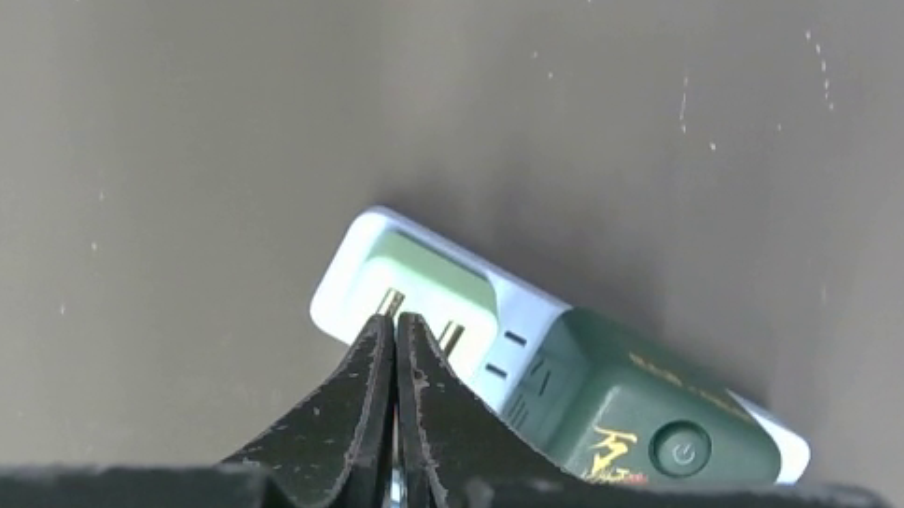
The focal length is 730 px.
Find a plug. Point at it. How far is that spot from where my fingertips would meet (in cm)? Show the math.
Where the fingertips would meet: pixel (396, 326), depth: about 14.9 cm
Plug: pixel (408, 277), depth: about 21.5 cm
Ahead = object depth - fingertip depth = 21.5 - 14.9 = 6.6 cm
Right of the fingertips: about 0.2 cm
Down from the fingertips: about -0.5 cm
Distance = sqrt(ahead^2 + right^2 + down^2) = sqrt(6.6^2 + 0.2^2 + (-0.5)^2) = 6.6 cm
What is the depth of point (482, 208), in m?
0.26
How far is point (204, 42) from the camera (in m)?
0.25
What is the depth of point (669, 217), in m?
0.26
